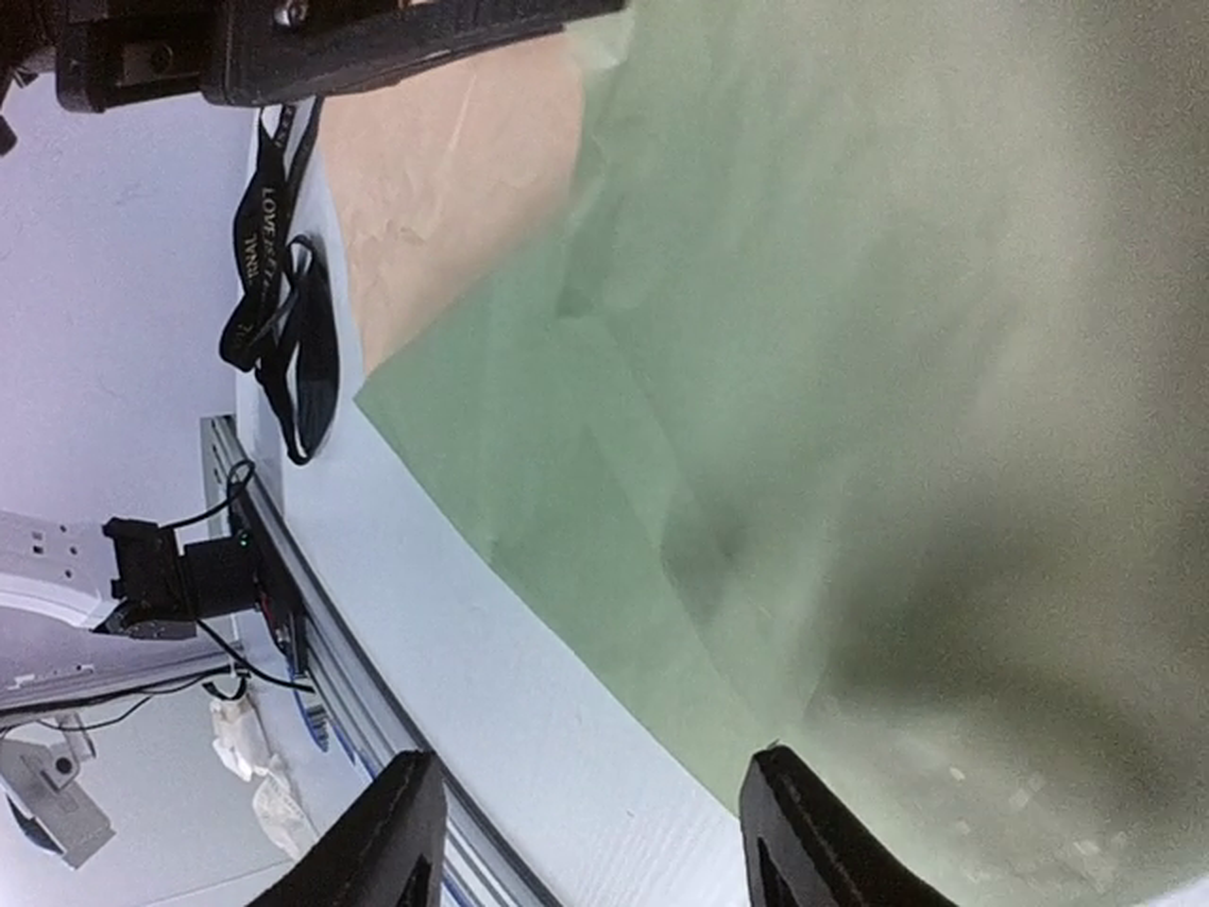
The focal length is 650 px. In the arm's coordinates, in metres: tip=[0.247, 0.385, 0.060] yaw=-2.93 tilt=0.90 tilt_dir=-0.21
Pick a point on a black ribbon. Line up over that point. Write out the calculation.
Black ribbon: at (271, 329)
Going straight down, the gripper lands at: (813, 657)
Offset right in the image ~ -0.401 m
Offset up in the image ~ 0.095 m
Image right, in the arm's axes = (cos(yaw), sin(yaw)) = (cos(-2.93), sin(-2.93)) = (-0.978, -0.210)
Image up, in the arm's axes = (-sin(yaw), cos(yaw)) = (0.210, -0.978)
Move = offset right * image right + offset up * image up = -0.401 * (-0.978, -0.210) + 0.095 * (0.210, -0.978) = (0.412, -0.009) m
New position = tip + move = (0.247, 0.385) + (0.412, -0.009) = (0.659, 0.376) m
Distance to move = sqrt(0.412**2 + (-0.009)**2) = 0.412 m
Lined up to begin with (within 0.02 m)? 0.412 >= 0.02, so no
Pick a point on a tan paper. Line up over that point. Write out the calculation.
Tan paper: at (450, 161)
Going straight down, the gripper lands at: (813, 657)
Offset right in the image ~ -0.147 m
Offset up in the image ~ 0.142 m
Image right, in the arm's axes = (cos(yaw), sin(yaw)) = (cos(-2.93), sin(-2.93)) = (-0.978, -0.210)
Image up, in the arm's axes = (-sin(yaw), cos(yaw)) = (0.210, -0.978)
Move = offset right * image right + offset up * image up = -0.147 * (-0.978, -0.210) + 0.142 * (0.210, -0.978) = (0.174, -0.108) m
New position = tip + move = (0.247, 0.385) + (0.174, -0.108) = (0.421, 0.277) m
Distance to move = sqrt(0.174**2 + (-0.108)**2) = 0.205 m
Lined up to begin with (within 0.02 m)? 0.205 >= 0.02, so no
